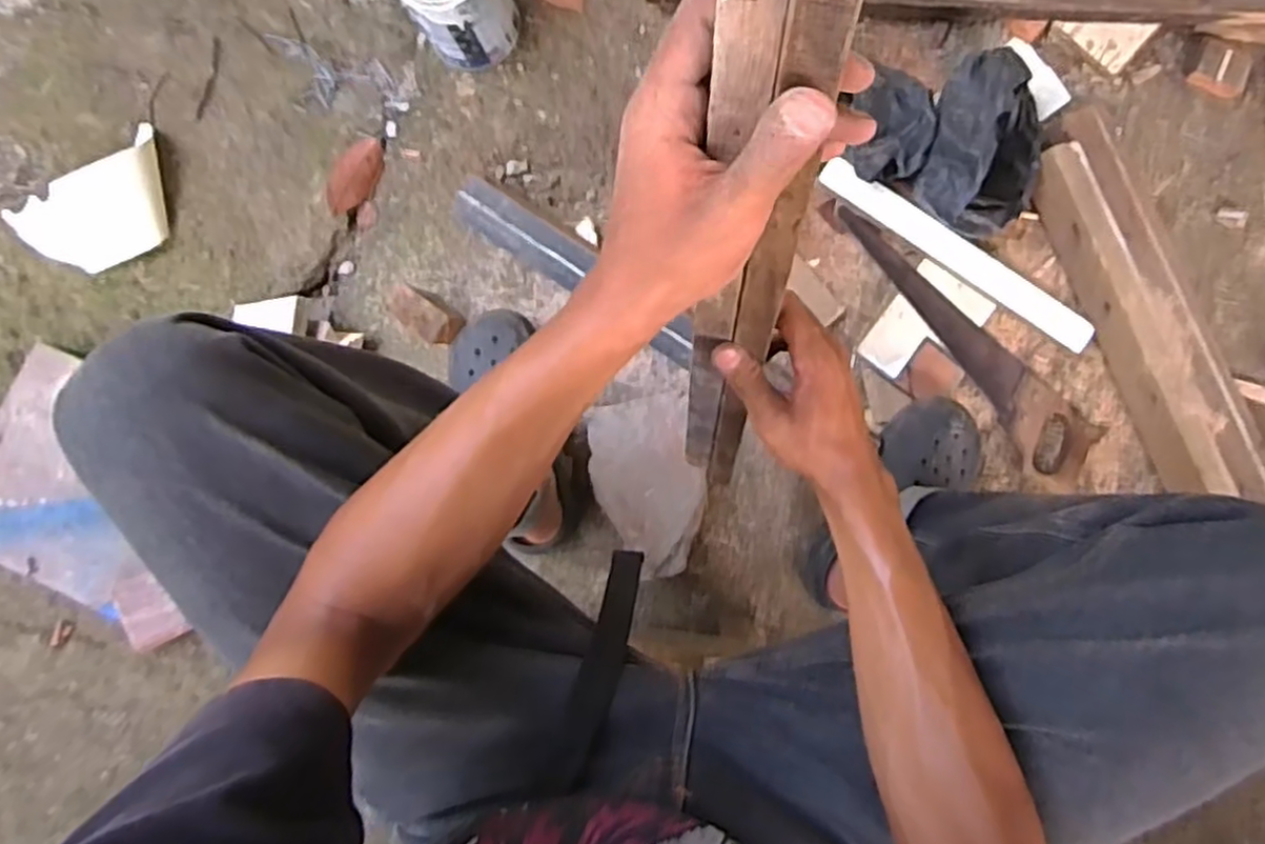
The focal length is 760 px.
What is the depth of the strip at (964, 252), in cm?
88.2
